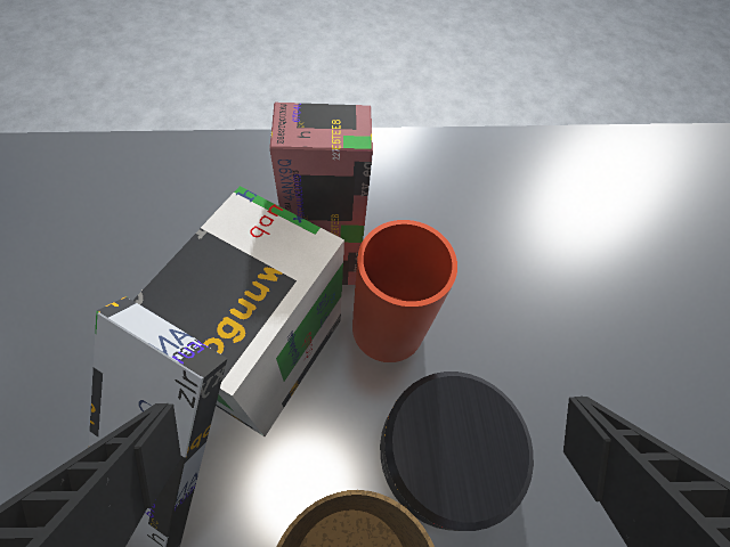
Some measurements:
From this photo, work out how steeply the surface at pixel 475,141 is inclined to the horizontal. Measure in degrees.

approx. 0°

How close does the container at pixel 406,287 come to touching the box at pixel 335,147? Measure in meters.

approx. 0.013 m

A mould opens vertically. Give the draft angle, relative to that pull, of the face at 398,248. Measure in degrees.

approx. 0°

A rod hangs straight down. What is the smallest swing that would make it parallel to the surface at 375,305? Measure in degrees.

approx. 0°

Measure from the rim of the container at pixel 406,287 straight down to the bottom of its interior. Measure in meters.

approx. 0.090 m

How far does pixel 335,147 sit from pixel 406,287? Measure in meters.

approx. 0.127 m

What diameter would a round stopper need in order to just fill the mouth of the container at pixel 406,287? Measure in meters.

approx. 0.047 m

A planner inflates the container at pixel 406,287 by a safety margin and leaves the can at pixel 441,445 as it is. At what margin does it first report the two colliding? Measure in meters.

approx. 0.021 m

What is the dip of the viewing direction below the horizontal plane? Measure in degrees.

approx. 61°

